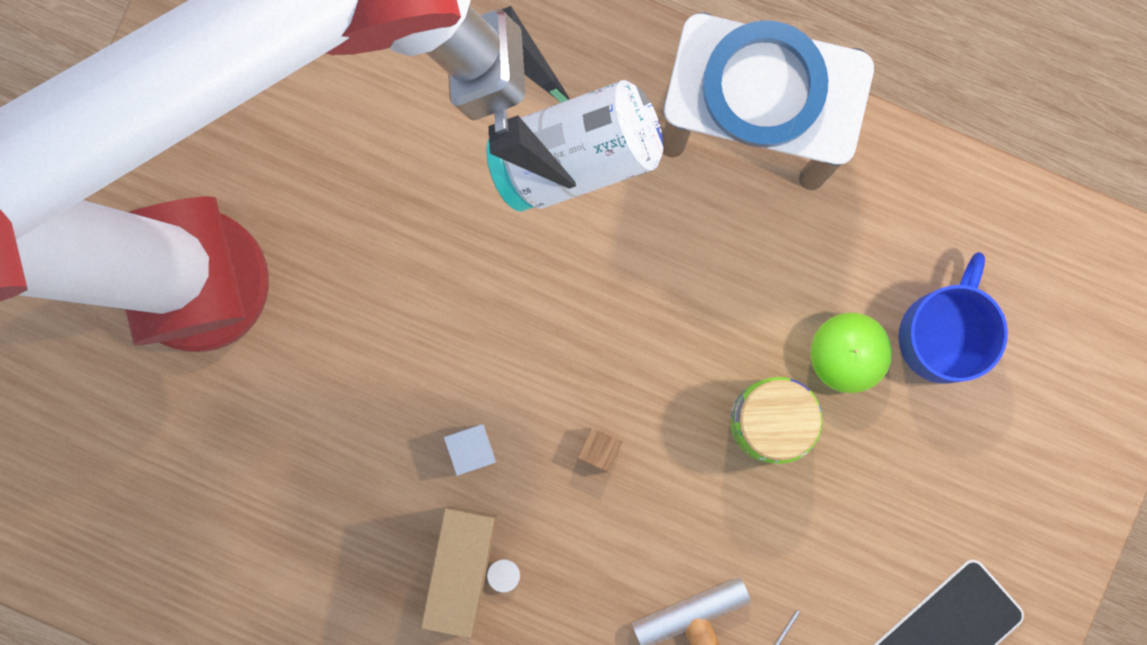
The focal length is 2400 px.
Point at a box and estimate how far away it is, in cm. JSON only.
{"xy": [459, 571], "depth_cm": 215.4}
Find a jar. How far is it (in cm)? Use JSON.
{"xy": [776, 420], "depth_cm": 214.9}
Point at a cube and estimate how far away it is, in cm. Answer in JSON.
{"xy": [599, 450], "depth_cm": 222.0}
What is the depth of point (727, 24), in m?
2.069
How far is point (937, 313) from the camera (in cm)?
225.4
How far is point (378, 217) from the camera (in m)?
2.263
